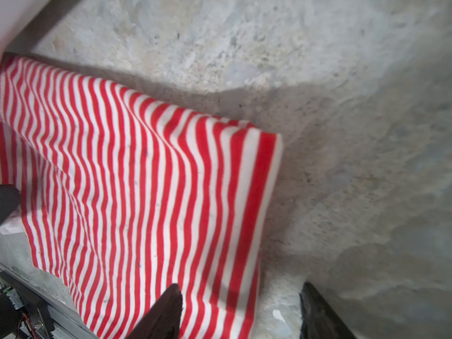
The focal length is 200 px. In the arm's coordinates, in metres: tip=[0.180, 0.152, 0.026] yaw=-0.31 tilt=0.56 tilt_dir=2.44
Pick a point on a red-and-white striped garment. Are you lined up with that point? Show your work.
Red-and-white striped garment: at (131, 187)
Going straight down, the gripper lands at: (247, 275)
Error right in the picture ≈ -0.079 m
Error up in the picture ≈ 0.034 m
Picture right, in the arm's axes = (cos(yaw), sin(yaw)) = (cos(-0.31), sin(-0.31)) = (0.952, -0.305)
Picture up, in the arm's axes = (-sin(yaw), cos(yaw)) = (0.305, 0.952)
Move = error right × picture right + error up × picture up = -0.079 × (0.952, -0.305) + 0.034 × (0.305, 0.952) = (-0.065, 0.056) m
Goal = tip + move = (0.180, 0.152) + (-0.065, 0.056) = (0.115, 0.208) m
Distance to move = √((-0.065)² + 0.056²) = 0.086 m
Lined up (within 0.02 m)? 0.086 ≥ 0.02, so no
